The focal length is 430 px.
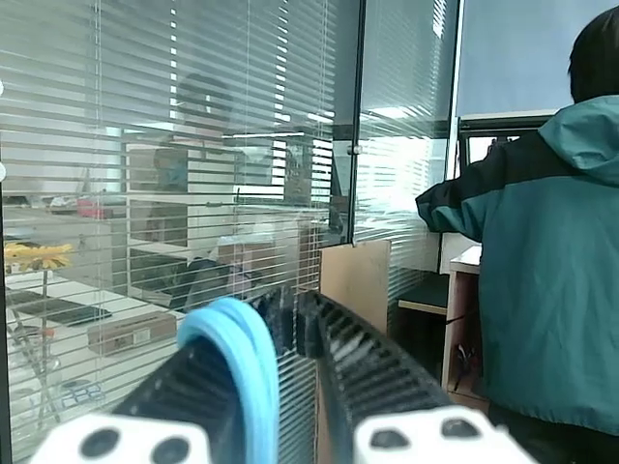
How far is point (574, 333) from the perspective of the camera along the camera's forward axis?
0.838 m

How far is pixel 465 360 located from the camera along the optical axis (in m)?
1.316
